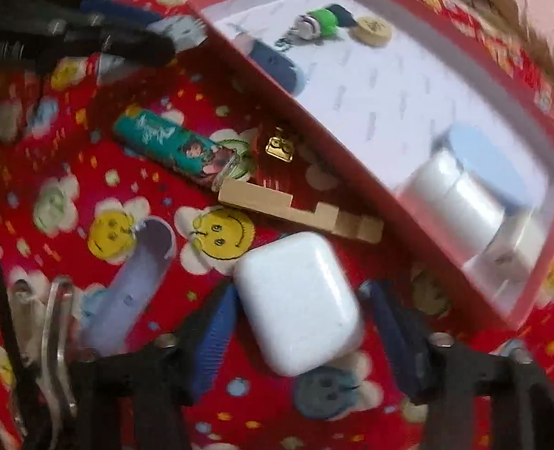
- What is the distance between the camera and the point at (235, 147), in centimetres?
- about 14.7 centimetres
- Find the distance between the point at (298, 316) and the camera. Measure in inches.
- about 4.1 inches
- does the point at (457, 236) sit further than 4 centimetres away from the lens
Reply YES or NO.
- YES
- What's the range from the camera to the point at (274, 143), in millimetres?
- about 134 millimetres
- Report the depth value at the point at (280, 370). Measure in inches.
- about 4.0 inches
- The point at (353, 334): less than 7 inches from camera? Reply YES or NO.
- YES
